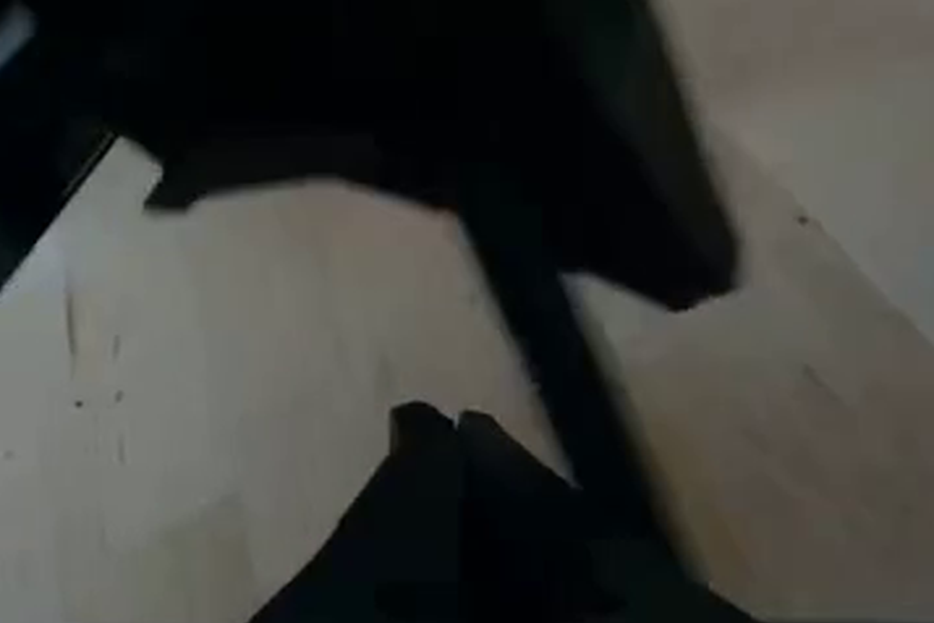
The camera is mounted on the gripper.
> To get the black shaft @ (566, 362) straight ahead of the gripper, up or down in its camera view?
Up.
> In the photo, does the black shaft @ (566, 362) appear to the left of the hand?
No.
